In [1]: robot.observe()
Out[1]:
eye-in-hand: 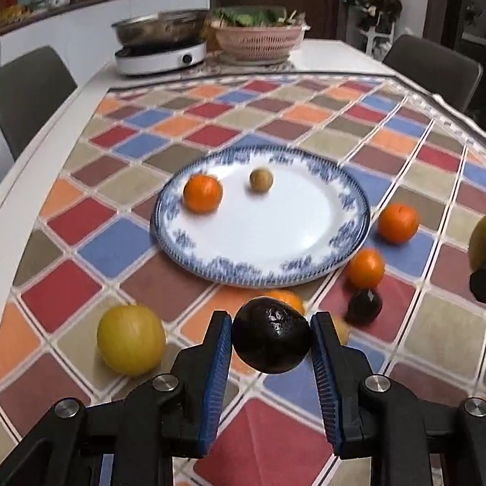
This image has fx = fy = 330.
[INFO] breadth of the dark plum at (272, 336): 29 millimeters
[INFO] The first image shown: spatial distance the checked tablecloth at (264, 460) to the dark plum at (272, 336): 124 millimeters
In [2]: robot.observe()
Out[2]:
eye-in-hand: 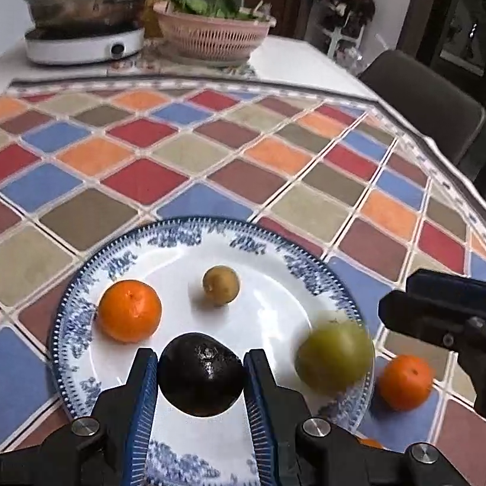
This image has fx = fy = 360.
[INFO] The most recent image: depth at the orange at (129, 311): 217 millimeters
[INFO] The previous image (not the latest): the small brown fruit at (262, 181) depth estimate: 353 millimeters
